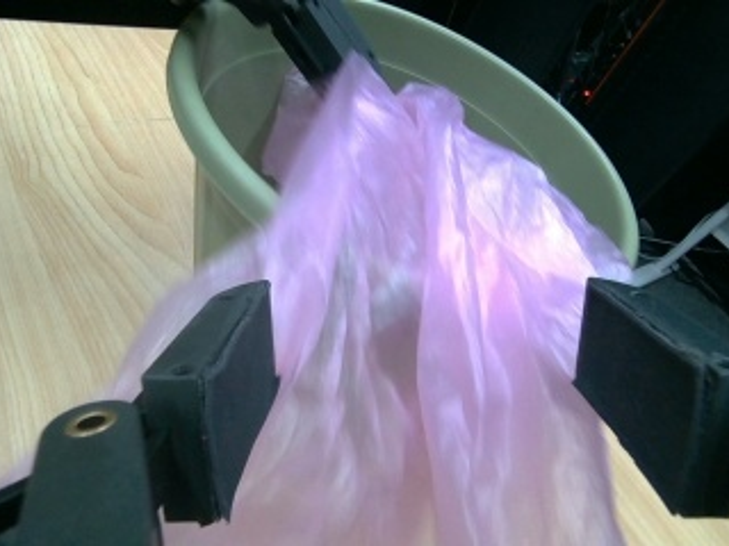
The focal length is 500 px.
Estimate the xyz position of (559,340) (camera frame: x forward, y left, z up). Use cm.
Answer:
(13.1, -5.2, -1.8)

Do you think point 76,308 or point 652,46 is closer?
point 76,308

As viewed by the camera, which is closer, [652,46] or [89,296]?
[89,296]

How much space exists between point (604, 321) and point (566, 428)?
0.120 feet

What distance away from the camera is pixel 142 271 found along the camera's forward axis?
348 mm

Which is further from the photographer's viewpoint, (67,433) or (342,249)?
(342,249)

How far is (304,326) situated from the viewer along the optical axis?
0.410 feet

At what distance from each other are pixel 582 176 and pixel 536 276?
14.4cm

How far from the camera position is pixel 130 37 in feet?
1.702

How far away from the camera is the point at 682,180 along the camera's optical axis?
5.173ft

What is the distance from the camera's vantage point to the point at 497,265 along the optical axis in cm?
14.4

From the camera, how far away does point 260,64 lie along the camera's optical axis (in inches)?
9.82

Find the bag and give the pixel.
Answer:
[413, 228]

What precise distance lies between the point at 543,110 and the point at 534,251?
161 millimetres

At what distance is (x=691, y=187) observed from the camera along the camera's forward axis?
1652mm

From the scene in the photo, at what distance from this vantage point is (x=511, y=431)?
0.116 metres

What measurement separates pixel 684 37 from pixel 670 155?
1.279 ft

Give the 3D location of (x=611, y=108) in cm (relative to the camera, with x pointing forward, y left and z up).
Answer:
(179.7, -91.7, 61.3)
